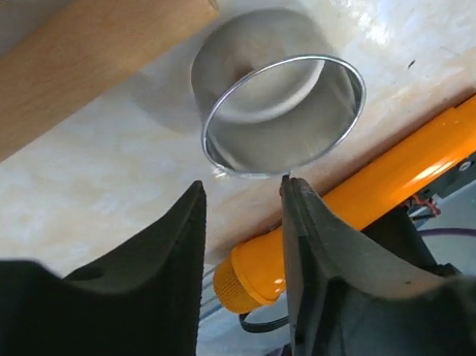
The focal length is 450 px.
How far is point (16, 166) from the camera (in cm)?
20.8
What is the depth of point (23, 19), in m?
0.15
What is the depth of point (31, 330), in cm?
3.2
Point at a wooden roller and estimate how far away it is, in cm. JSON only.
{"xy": [148, 7], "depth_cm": 13.9}
